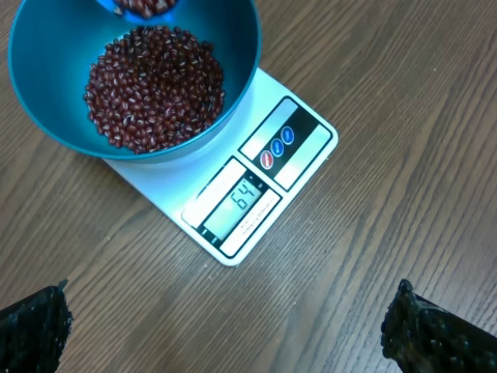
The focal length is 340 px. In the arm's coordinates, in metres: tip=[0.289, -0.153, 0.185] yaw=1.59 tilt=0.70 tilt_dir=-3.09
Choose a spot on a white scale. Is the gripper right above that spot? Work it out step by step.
White scale: at (235, 181)
Spot straight below the gripper: (237, 284)
Offset right in the image ≈ -0.001 m
Offset up in the image ≈ 0.083 m
Image right, in the arm's axes = (cos(yaw), sin(yaw)) = (cos(1.59), sin(1.59)) = (-0.019, 1.000)
Image up, in the arm's axes = (-sin(yaw), cos(yaw)) = (-1.000, -0.019)
Move = offset right × image right + offset up × image up = -0.001 × (-0.019, 1.000) + 0.083 × (-1.000, -0.019) = (-0.083, -0.003) m
New position = tip + move = (0.289, -0.153) + (-0.083, -0.003) = (0.206, -0.156) m
Length of the move = √((-0.083)² + (-0.003)²) = 0.083 m
Lined up (within 0.02 m)? 0.083 ≥ 0.02, so no
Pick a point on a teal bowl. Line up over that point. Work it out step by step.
Teal bowl: at (64, 29)
Spot straight below the gripper: (237, 284)
Offset right in the image ≈ -0.134 m
Offset up in the image ≈ 0.191 m
Image right, in the arm's axes = (cos(yaw), sin(yaw)) = (cos(1.59), sin(1.59)) = (-0.019, 1.000)
Image up, in the arm's axes = (-sin(yaw), cos(yaw)) = (-1.000, -0.019)
Move = offset right × image right + offset up × image up = -0.134 × (-0.019, 1.000) + 0.191 × (-1.000, -0.019) = (-0.188, -0.138) m
New position = tip + move = (0.289, -0.153) + (-0.188, -0.138) = (0.101, -0.291) m
Length of the move = √((-0.188)² + (-0.138)²) = 0.233 m
Already lined up (within 0.02 m)? 0.233 ≥ 0.02, so no
